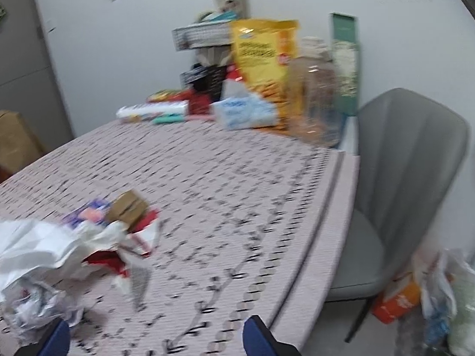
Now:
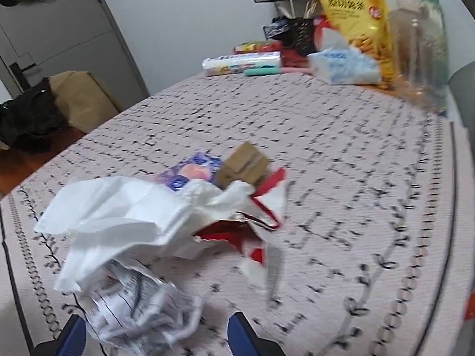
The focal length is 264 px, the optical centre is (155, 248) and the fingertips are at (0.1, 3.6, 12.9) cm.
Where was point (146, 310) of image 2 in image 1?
[45, 308]
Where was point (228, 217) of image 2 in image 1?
[107, 248]
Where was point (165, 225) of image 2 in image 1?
[61, 253]
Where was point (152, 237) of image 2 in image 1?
[52, 262]
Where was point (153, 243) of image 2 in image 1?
[52, 266]
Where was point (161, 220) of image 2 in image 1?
[58, 250]
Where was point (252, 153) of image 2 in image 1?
[133, 199]
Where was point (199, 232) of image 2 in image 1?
[86, 259]
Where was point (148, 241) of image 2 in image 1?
[49, 264]
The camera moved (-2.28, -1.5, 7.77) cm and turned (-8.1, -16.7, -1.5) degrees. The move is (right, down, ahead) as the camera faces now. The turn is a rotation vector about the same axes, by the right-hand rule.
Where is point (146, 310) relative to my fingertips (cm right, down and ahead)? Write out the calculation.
Same point in image 1: (45, 308)
Lens distortion: too large to triangulate
Estimated depth ≈ 13.6 cm
Right of the camera = (x - centre x) × depth / focal length = (146 - 155) × 13.6 / 264 = -0.5 cm
Down from the camera = (y - centre y) × depth / focal length = (310 - 248) × 13.6 / 264 = 3.2 cm
From the fingertips = (right, down, depth) - fingertips = (-0.5, 3.2, 13.6) - (0.1, 3.6, 12.9) = (-0.6, -0.4, 0.7) cm
Between the fingers? maybe
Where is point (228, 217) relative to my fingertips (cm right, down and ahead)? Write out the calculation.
Same point in image 1: (107, 248)
Lens distortion: too large to triangulate
Estimated depth ≈ 17.8 cm
Right of the camera ≈ 5.1 cm
Down from the camera ≈ -2.1 cm
From the fingertips = (right, down, depth) - fingertips = (5.1, -2.1, 17.8) - (0.1, 3.6, 12.9) = (5.0, -5.7, 4.9) cm
Between the fingers? no
